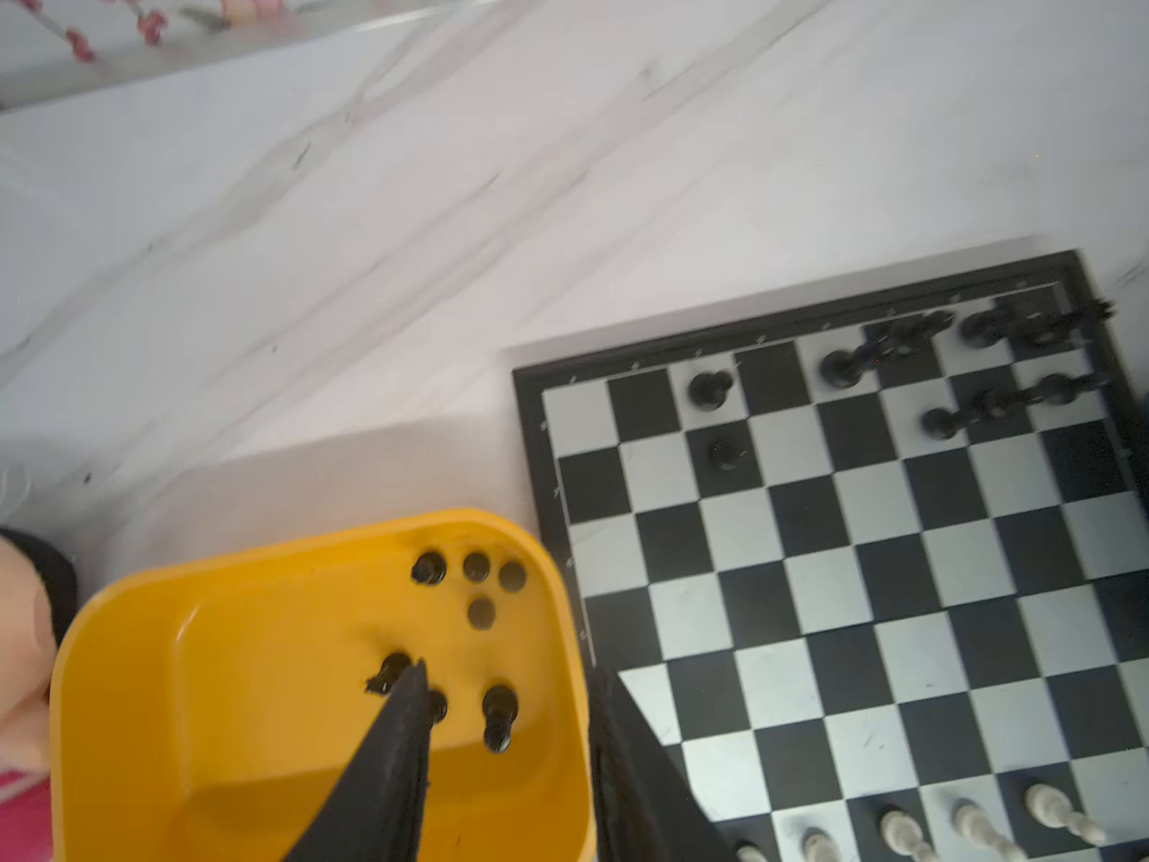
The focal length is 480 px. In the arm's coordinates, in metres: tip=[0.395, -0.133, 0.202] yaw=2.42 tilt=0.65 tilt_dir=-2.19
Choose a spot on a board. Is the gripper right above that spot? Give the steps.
Board: at (879, 618)
Spot straight below the gripper: (529, 579)
Gap right in the image ≈ 0.178 m
Gap up in the image ≈ -0.016 m
Image right, in the arm's axes = (cos(yaw), sin(yaw)) = (cos(2.42), sin(2.42)) = (-0.751, 0.661)
Image up, in the arm's axes = (-sin(yaw), cos(yaw)) = (-0.661, -0.751)
Move = gap right × image right + gap up × image up = 0.178 × (-0.751, 0.661) + (-0.016) × (-0.661, -0.751) = (-0.123, 0.130) m
Target = tip + move = (0.395, -0.133) + (-0.123, 0.130) = (0.272, -0.003) m
Distance to move = √((-0.123)² + 0.130²) = 0.179 m
Lined up (within 0.02 m)? 0.179 ≥ 0.02, so no
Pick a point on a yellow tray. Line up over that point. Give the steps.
Yellow tray: at (218, 659)
Spot straight below the gripper: (529, 579)
Gap right in the image ≈ -0.183 m
Gap up in the image ≈ -0.045 m
Image right, in the arm's axes = (cos(yaw), sin(yaw)) = (cos(2.42), sin(2.42)) = (-0.751, 0.661)
Image up, in the arm's axes = (-sin(yaw), cos(yaw)) = (-0.661, -0.751)
Move = gap right × image right + gap up × image up = -0.183 × (-0.751, 0.661) + (-0.045) × (-0.661, -0.751) = (0.167, -0.087) m
Target = tip + move = (0.395, -0.133) + (0.167, -0.087) = (0.562, -0.220) m
Distance to move = √(0.167² + (-0.087)²) = 0.188 m
Lined up to begin with (within 0.02 m)? 0.188 ≥ 0.02, so no
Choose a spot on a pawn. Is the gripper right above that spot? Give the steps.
Pawn: at (1046, 800)
Spot straight below the gripper: (529, 579)
Gap right in the image ≈ 0.239 m
Gap up in the image ≈ -0.090 m
Image right, in the arm's axes = (cos(yaw), sin(yaw)) = (cos(2.42), sin(2.42)) = (-0.751, 0.661)
Image up, in the arm's axes = (-sin(yaw), cos(yaw)) = (-0.661, -0.751)
Move = gap right × image right + gap up × image up = 0.239 × (-0.751, 0.661) + (-0.090) × (-0.661, -0.751) = (-0.120, 0.226) m
Target = tip + move = (0.395, -0.133) + (-0.120, 0.226) = (0.275, 0.093) m
Distance to move = √((-0.120)² + 0.226²) = 0.256 m
Lined up (within 0.02 m)? 0.256 ≥ 0.02, so no
